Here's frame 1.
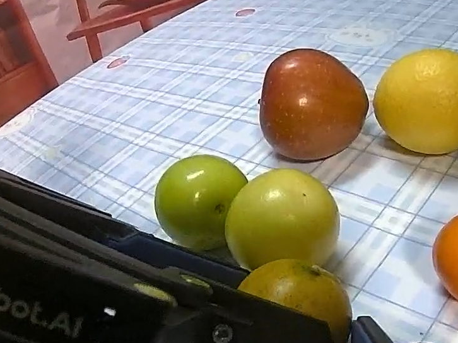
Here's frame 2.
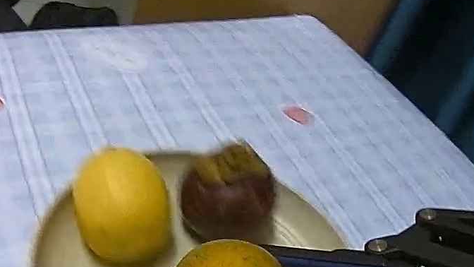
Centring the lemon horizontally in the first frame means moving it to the left.
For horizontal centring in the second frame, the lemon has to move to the right.
